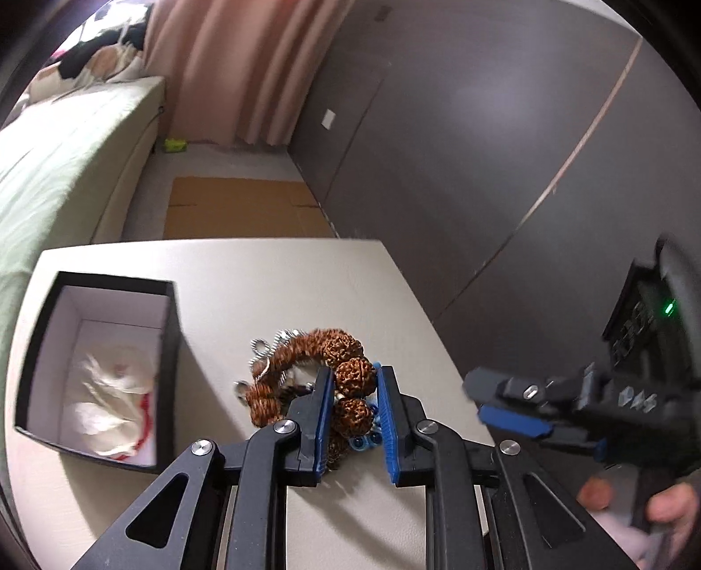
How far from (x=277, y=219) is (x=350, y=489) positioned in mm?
1019

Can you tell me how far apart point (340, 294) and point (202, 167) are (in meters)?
1.25

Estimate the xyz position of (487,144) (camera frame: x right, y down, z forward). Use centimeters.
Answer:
(32.2, -34.2, 53.1)

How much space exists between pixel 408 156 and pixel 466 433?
75.2 centimetres

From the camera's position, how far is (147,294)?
14.4cm

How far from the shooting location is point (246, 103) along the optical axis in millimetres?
1135

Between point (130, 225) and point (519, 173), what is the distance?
118.0 cm

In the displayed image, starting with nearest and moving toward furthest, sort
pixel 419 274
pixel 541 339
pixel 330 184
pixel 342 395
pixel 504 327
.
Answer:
1. pixel 342 395
2. pixel 541 339
3. pixel 504 327
4. pixel 419 274
5. pixel 330 184

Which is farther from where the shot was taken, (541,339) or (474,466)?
(541,339)

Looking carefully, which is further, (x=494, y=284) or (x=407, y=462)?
(x=494, y=284)

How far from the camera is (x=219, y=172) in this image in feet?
3.72

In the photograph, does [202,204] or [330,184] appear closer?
[202,204]

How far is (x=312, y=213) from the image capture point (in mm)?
1164

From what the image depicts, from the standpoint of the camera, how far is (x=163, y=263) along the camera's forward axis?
21.4cm

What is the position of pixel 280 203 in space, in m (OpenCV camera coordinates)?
(-0.302, -0.356, 1.126)

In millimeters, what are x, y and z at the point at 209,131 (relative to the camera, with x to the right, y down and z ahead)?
(-762, -847, 1169)

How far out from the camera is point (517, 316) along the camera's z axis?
509 millimetres

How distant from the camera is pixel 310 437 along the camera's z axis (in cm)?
7.3

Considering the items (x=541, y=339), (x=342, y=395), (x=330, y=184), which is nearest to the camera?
(x=342, y=395)

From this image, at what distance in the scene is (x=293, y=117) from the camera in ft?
4.37

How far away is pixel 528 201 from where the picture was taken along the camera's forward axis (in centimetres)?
47.0

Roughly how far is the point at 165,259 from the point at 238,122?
1371 millimetres

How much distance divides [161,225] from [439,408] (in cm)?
100.0
